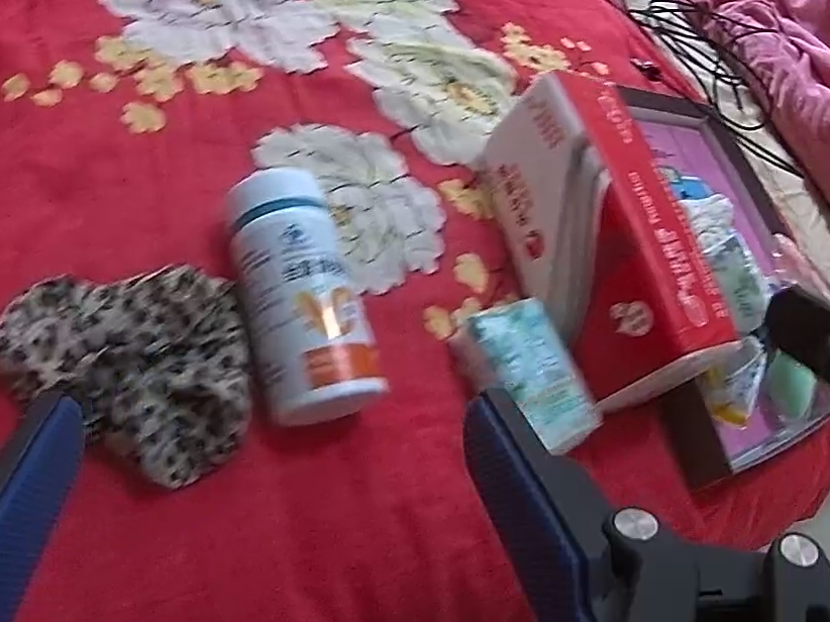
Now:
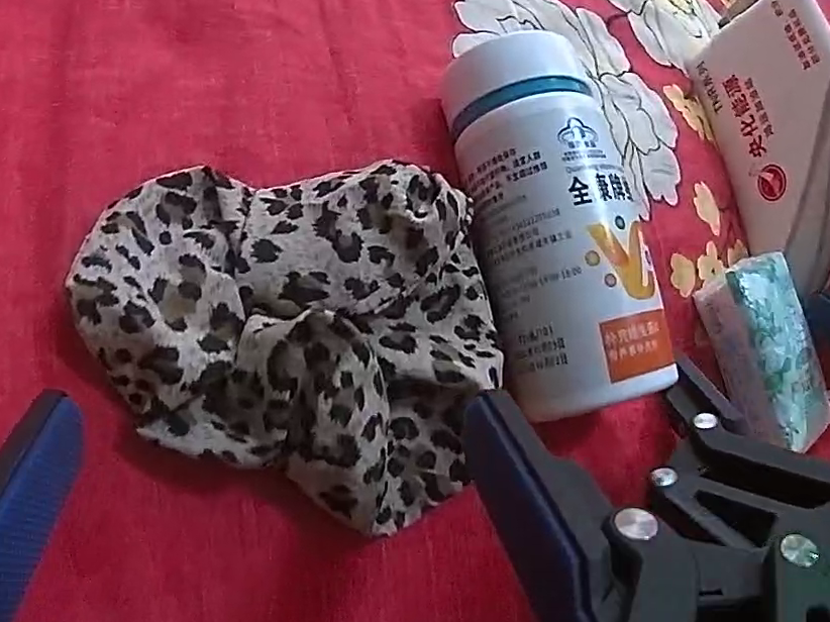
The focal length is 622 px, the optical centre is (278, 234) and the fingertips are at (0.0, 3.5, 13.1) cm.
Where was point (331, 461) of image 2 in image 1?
[124, 433]
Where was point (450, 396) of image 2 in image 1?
[212, 402]
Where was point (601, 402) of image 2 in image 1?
[303, 404]
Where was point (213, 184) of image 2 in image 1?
[70, 285]
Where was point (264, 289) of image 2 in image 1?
[93, 340]
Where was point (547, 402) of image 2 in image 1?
[279, 405]
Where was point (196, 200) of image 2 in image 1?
[61, 294]
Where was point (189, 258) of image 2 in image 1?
[53, 325]
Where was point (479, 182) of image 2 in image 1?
[240, 270]
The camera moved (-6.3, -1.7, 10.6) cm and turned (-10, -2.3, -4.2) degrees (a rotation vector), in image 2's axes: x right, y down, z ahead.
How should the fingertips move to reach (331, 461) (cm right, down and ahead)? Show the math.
In image 1: (124, 433)
Lens distortion: too large to triangulate
Depth ≈ 12.3 cm
Right of the camera ≈ 1.1 cm
Down from the camera ≈ 4.7 cm
From the fingertips = (right, down, depth) − fingertips = (1.1, 4.7, 12.3) − (0.0, 3.5, 13.1) = (1.1, 1.2, -0.8) cm
Between the fingers? maybe
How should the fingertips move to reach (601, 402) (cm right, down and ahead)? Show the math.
In image 1: (303, 404)
Lens distortion: too large to triangulate
Depth ≈ 13.5 cm
Right of the camera ≈ 8.0 cm
Down from the camera ≈ 4.2 cm
From the fingertips = (right, down, depth) − fingertips = (8.0, 4.2, 13.5) − (0.0, 3.5, 13.1) = (8.0, 0.7, 0.4) cm
Between the fingers? no
